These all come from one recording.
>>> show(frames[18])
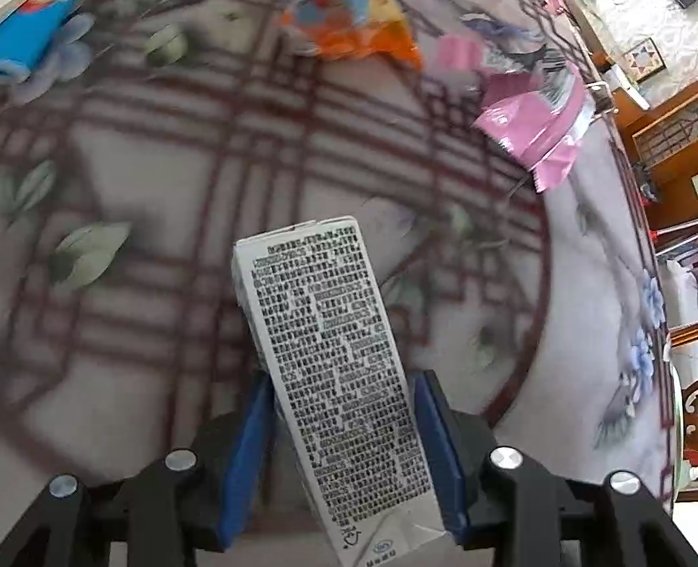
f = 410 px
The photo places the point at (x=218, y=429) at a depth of 88 millimeters.
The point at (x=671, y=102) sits 1779 millimeters from the camera.
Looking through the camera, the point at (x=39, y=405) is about 124 millimeters away.
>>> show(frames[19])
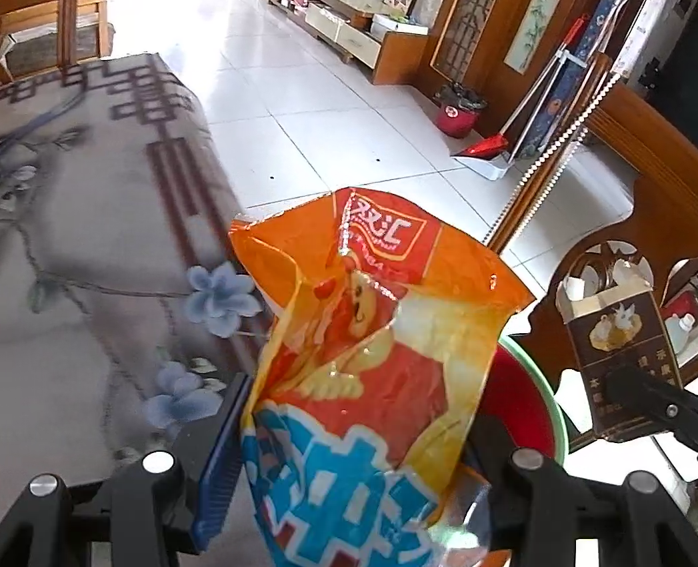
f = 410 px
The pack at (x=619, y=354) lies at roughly 160 millimeters from the camera.
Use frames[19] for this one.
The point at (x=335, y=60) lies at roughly 2413 millimeters from the camera.
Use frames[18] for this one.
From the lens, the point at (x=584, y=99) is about 251 millimeters away.
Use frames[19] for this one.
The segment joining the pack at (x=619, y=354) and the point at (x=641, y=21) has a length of 2929 millimeters.
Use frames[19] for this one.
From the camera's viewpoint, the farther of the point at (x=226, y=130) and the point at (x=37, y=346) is the point at (x=226, y=130).
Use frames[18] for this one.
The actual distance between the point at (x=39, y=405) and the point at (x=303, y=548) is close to 126 millimeters.
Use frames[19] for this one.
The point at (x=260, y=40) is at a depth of 2435 millimeters.
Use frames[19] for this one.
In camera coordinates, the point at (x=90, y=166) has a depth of 338 millimeters.
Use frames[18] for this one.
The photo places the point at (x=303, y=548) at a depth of 152 millimeters.
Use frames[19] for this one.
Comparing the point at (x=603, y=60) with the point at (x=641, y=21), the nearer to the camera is the point at (x=603, y=60).
